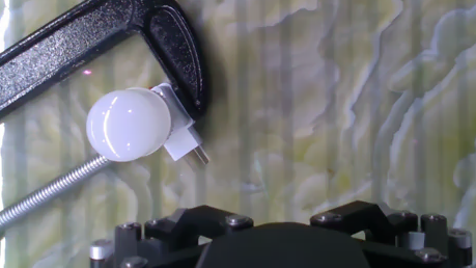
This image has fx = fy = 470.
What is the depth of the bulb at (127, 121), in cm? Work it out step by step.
True span ≈ 4.8 cm
Edges: (121, 91), (135, 159)
Apparent span = √((135 - 121)² + (159 - 91)²) = 69 px
Depth = focal length × true span / apparent span = 470 × 4.8 / 69 = 32.7 cm
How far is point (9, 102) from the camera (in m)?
0.407
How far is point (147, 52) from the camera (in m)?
0.424
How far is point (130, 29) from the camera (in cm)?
40.7
